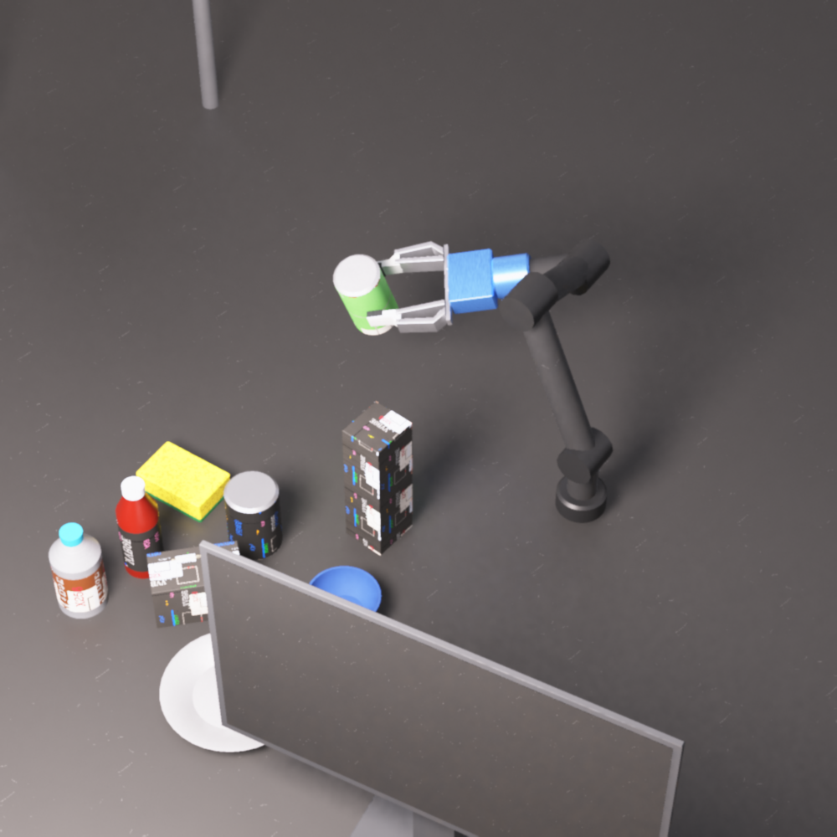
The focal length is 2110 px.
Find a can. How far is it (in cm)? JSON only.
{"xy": [363, 290], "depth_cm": 288.0}
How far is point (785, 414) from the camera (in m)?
3.079
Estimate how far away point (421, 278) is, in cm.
327.1
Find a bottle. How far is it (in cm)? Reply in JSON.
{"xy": [79, 572], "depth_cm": 276.0}
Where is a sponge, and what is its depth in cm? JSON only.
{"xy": [184, 481], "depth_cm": 294.6}
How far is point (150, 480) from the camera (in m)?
2.949
